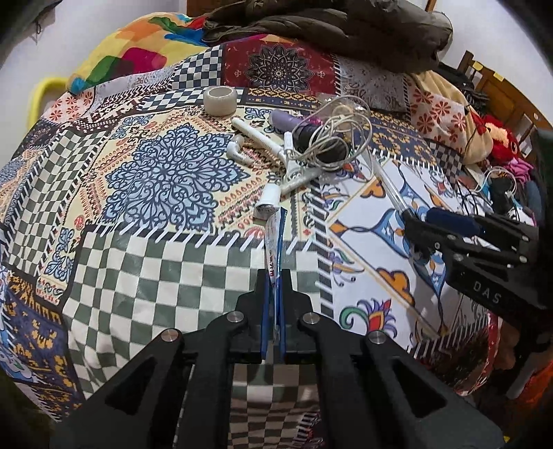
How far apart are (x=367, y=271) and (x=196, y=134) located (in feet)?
0.645

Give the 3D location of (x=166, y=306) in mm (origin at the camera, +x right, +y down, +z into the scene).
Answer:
(-66, 50, 108)

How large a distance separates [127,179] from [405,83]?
49.0 cm

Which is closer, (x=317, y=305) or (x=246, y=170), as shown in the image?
(x=317, y=305)

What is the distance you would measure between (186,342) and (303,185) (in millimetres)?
141

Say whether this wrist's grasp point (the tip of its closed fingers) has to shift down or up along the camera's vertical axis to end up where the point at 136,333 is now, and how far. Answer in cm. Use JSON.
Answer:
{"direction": "down", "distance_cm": 3.2}

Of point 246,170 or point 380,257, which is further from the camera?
point 246,170

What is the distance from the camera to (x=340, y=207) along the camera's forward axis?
163 mm

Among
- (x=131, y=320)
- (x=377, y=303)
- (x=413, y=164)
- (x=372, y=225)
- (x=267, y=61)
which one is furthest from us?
(x=267, y=61)

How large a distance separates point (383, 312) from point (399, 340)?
0.025m

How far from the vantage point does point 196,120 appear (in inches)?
7.96

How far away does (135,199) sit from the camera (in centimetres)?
14.3

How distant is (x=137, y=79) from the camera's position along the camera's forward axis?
12.09 inches

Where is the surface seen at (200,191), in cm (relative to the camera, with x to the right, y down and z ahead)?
(-5.8, -2.4, 15.4)

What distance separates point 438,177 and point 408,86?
24.5 centimetres

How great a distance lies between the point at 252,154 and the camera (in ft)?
0.593

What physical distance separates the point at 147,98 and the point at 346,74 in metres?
0.332

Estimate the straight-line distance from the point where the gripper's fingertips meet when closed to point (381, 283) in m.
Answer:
0.075

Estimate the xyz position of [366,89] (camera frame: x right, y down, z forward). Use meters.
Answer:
(0.162, -0.241, 0.305)

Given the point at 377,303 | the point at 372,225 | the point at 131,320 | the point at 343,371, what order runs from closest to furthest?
the point at 343,371 < the point at 131,320 < the point at 377,303 < the point at 372,225

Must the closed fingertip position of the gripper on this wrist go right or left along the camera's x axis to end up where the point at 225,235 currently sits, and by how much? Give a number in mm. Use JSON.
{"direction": "left", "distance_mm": 34}

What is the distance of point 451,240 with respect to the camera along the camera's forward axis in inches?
4.07

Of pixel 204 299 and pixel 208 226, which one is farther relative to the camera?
pixel 208 226

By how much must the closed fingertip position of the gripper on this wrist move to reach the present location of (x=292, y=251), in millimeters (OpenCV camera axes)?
(10, -16, 8)

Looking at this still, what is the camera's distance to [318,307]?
0.399 ft

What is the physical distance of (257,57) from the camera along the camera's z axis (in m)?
0.282

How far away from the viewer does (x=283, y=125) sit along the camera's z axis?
0.626 feet
